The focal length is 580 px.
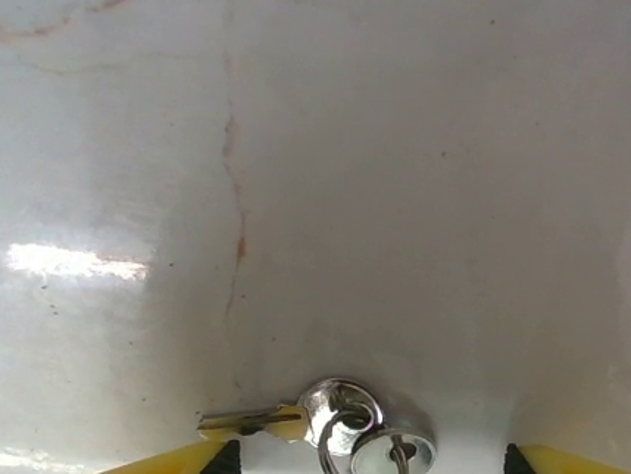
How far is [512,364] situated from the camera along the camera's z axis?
0.280 feet

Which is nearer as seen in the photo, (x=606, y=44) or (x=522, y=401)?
(x=606, y=44)

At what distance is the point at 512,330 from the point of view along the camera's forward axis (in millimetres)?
83

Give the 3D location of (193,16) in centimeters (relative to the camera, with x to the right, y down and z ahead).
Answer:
(-1.4, -2.6, 7.2)

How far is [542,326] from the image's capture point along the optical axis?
8.2cm

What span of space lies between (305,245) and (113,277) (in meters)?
0.03

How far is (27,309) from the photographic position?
9.1cm

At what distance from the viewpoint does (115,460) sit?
0.10m

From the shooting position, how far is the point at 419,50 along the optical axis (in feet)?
0.23

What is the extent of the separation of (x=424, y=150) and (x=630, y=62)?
27 millimetres

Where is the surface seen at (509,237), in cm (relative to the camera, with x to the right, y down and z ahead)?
(2.7, 0.0, 7.8)

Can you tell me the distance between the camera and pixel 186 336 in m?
0.09

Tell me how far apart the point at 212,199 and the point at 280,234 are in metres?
0.01

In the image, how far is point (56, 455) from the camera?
0.334 ft

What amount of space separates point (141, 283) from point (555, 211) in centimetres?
6.0

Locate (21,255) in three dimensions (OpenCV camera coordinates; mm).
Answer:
(-42, 3, 87)

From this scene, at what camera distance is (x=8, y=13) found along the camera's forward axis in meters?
0.07
